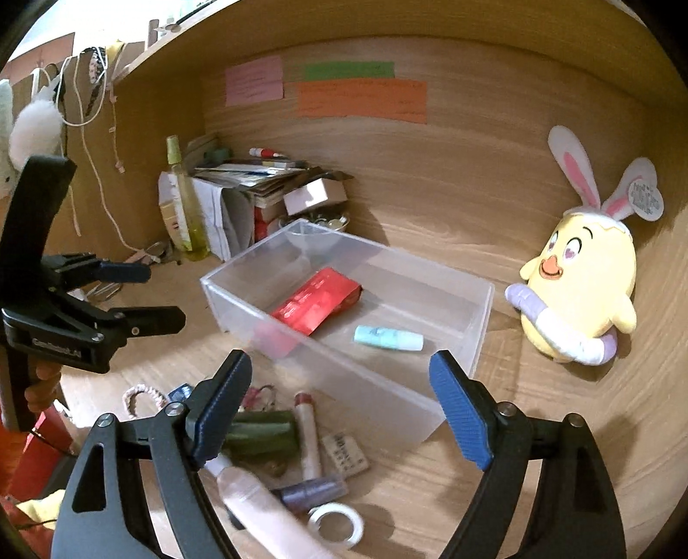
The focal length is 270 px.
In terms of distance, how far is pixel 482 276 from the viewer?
384mm

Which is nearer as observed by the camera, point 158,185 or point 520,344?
point 520,344

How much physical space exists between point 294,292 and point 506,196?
1.049ft

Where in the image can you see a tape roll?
[336, 521]

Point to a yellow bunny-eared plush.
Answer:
(578, 297)

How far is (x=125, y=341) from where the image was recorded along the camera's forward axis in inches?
4.37

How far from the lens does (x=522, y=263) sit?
34.0 centimetres

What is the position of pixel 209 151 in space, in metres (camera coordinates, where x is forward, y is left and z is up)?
(0.452, 0.272, 0.263)

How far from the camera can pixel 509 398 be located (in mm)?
217

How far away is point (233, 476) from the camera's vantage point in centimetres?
14.2

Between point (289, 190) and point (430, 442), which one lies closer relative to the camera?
point (430, 442)

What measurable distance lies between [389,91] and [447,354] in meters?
0.35

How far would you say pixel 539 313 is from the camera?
0.688ft

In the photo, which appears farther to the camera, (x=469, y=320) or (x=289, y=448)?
(x=469, y=320)

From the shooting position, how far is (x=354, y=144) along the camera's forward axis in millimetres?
372

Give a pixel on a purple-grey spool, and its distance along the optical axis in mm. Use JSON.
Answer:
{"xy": [313, 492], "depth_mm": 144}

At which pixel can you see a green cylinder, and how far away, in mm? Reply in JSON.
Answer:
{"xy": [261, 436], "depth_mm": 163}

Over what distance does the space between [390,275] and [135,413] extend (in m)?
0.33

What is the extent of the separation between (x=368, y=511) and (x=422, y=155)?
1.339 ft

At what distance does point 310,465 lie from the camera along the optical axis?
16.7 cm

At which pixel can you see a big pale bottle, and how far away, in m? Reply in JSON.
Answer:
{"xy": [266, 509], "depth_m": 0.121}

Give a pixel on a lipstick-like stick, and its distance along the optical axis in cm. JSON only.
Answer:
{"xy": [309, 436], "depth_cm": 18.8}

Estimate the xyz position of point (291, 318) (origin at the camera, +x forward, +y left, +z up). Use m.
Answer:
(0.294, 0.059, -0.044)
